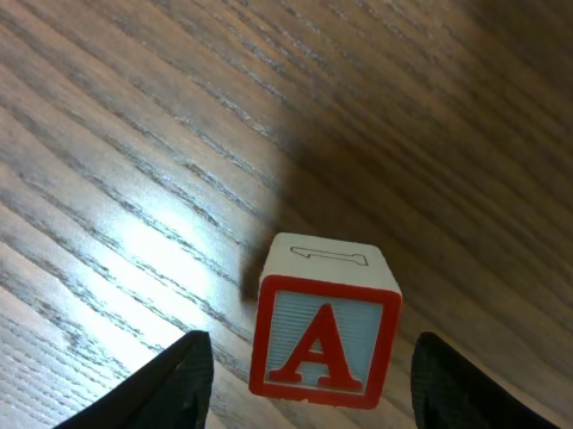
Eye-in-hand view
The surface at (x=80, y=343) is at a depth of 4.8in.
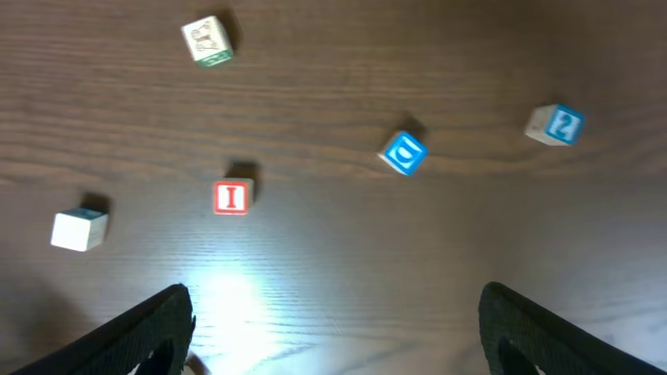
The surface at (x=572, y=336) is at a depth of 2.5in.
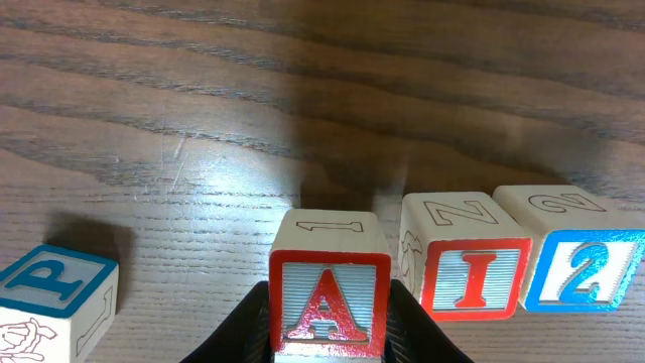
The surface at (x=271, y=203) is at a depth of 4.6in.
